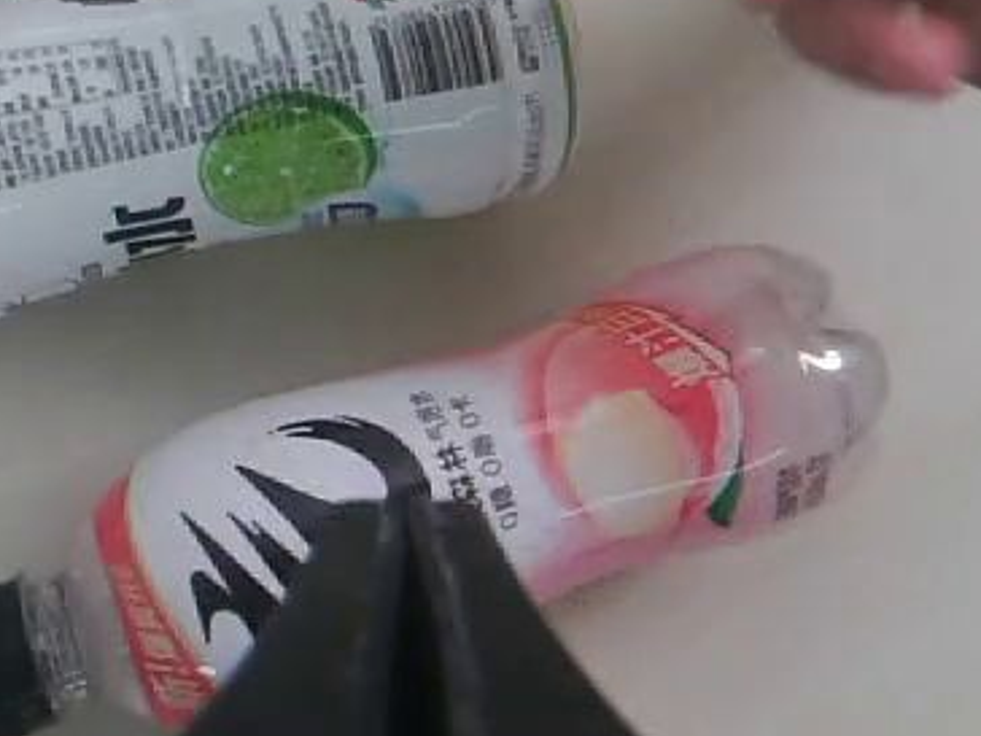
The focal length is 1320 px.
Query: I need the width of the barcode.
Result: 1.6 centimeters
Query: From end to end, how long is the barcode?
A) 3.7 centimeters
B) 2.5 centimeters
C) 5.6 centimeters
Result: B) 2.5 centimeters
Query: How far from the camera would you say the barcode is?
A) 70.7 centimeters
B) 27.4 centimeters
C) 44.0 centimeters
D) 113.6 centimeters
Result: B) 27.4 centimeters
